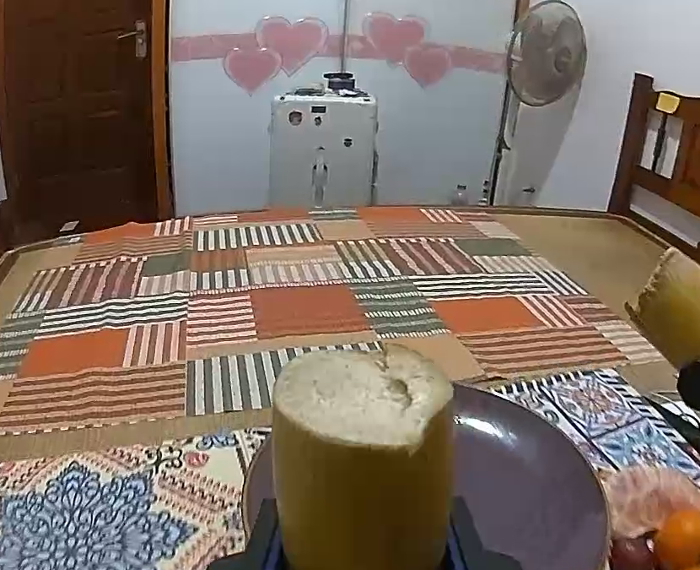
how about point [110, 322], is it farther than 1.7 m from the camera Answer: No.
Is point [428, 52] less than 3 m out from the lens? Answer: Yes.
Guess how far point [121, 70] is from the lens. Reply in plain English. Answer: The depth is 2.26 m.
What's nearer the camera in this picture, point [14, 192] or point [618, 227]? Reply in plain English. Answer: Going with point [618, 227].
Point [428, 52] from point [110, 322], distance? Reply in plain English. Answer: That's roughly 1.78 m.
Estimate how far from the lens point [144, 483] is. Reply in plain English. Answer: About 0.28 m.
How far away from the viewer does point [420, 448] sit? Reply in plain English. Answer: It's 0.08 m away.
